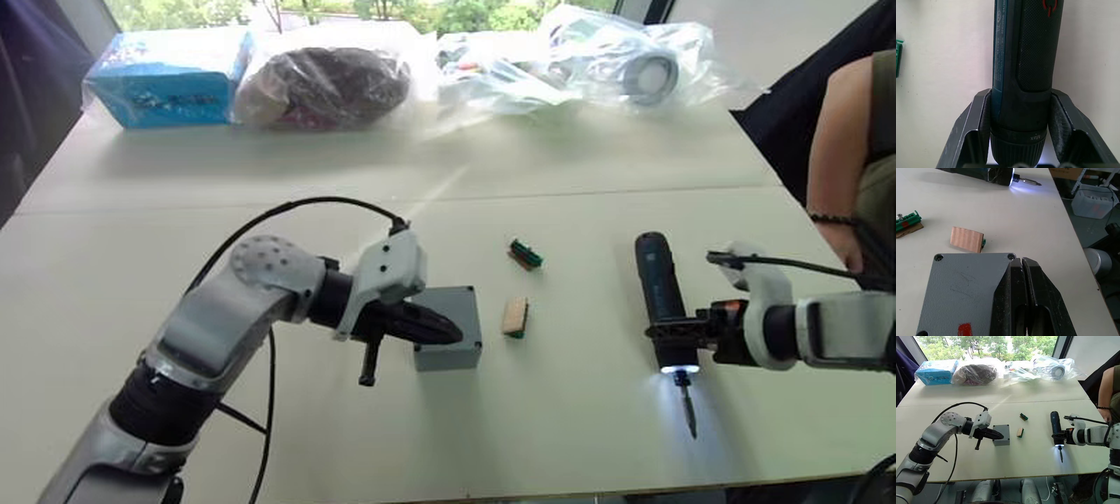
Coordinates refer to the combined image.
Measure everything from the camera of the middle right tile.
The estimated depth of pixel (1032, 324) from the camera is 0.063 metres.
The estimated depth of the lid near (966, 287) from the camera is 0.106 metres.
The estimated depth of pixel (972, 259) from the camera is 0.121 metres.
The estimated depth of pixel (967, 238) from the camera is 0.186 metres.
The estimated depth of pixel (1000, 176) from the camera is 0.270 metres.
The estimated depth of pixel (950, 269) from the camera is 0.114 metres.
